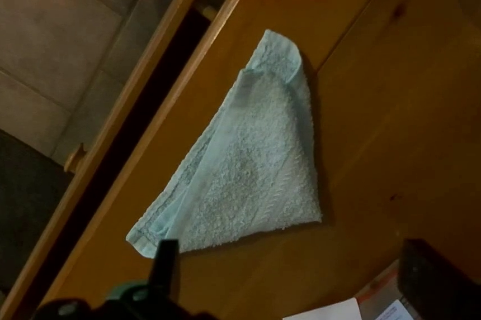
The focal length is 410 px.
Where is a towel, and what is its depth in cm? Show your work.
Location: (240, 191)
Opposite edges: (200, 136), (320, 218)
Span in pixels = √((320 − 200)² + (218 − 136)²) = 145 px
Real span ≈ 13.7 cm
Distance from the camera = focal length × real span / span in pixels = 410 × 13.7 / 145 = 38.7 cm
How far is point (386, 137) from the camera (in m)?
0.358
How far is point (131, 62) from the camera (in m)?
1.204
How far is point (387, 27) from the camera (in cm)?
32.2
